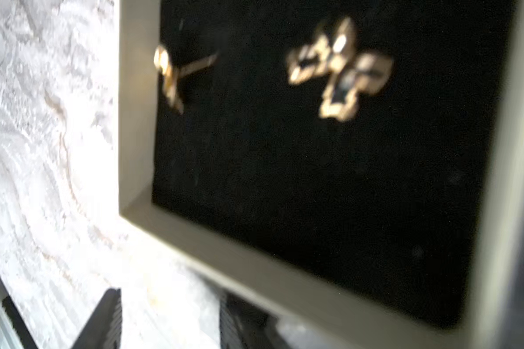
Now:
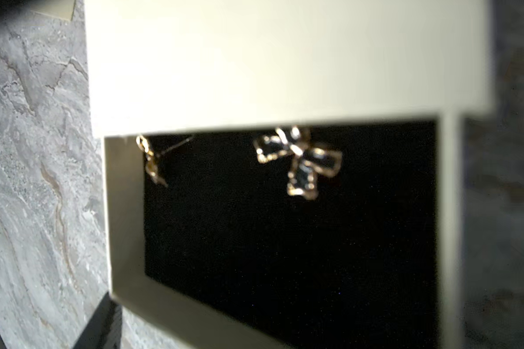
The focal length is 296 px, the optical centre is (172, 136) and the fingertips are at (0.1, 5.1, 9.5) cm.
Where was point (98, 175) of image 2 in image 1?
[104, 87]
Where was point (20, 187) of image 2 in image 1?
[22, 122]
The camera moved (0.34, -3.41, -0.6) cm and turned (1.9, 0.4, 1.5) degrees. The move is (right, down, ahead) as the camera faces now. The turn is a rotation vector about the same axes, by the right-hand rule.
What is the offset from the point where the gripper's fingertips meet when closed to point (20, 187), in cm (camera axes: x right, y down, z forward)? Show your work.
In image 1: (22, 122)
Lens distortion: small, but non-square pixels can throw off triangulation
Depth by eye ≈ 21.7 cm
Right of the camera ≈ -11.2 cm
Down from the camera ≈ 3.5 cm
From the fingertips = (right, down, depth) - fingertips = (-11.2, 3.5, 21.7) - (0.1, 5.1, 9.5) = (-11.3, -1.6, 12.2) cm
Is that point where the fingertips would close? no
